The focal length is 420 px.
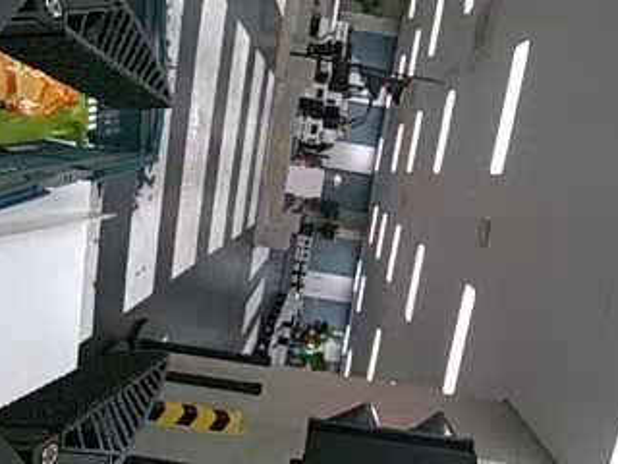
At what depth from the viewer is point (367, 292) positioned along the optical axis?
1130.1 cm

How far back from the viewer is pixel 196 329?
4.151 m

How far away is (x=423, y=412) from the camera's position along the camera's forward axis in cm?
282.0

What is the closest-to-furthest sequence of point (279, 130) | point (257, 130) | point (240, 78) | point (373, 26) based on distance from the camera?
point (240, 78) → point (257, 130) → point (279, 130) → point (373, 26)

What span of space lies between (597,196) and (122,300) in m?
2.922

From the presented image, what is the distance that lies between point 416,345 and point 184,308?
11.818ft

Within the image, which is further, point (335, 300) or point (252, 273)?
point (335, 300)

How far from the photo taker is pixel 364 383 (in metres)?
3.115

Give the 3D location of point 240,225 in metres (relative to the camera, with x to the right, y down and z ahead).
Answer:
(-0.884, -0.089, 5.514)

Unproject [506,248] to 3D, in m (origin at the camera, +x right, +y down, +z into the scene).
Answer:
(1.733, 0.143, 3.576)

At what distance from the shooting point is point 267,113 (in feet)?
19.880

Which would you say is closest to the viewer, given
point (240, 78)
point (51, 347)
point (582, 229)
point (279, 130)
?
point (51, 347)

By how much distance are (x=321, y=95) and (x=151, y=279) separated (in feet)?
23.188

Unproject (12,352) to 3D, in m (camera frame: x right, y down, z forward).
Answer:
(-0.371, 0.152, 0.540)

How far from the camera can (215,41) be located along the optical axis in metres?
3.333

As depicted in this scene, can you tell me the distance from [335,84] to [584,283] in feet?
27.086

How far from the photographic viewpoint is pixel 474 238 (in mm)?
4385

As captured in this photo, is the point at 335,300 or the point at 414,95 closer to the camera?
the point at 414,95

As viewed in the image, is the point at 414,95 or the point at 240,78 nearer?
the point at 240,78

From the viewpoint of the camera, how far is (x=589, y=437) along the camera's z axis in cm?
217.4

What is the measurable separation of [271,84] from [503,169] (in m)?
3.525

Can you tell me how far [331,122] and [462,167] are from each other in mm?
5176

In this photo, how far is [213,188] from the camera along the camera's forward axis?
13.030ft
